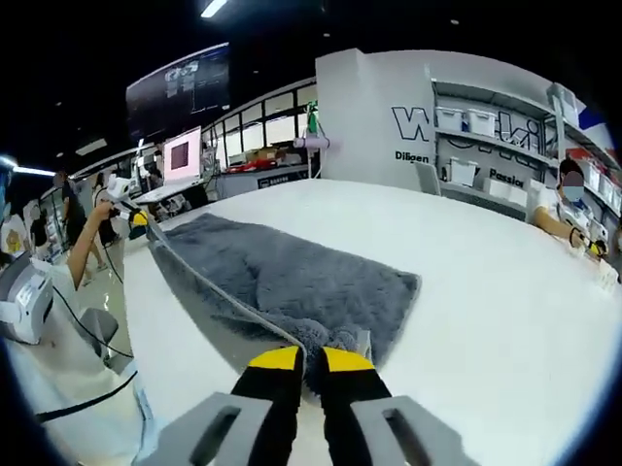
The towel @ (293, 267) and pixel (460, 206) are 0.82m apart.
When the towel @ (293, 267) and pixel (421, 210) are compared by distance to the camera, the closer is the towel @ (293, 267).
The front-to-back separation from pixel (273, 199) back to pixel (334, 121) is 1.68m.
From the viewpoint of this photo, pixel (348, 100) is 2.26m away.
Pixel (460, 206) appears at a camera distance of 0.72m.
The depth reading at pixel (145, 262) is 0.39m.
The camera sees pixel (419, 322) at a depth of 0.22m.
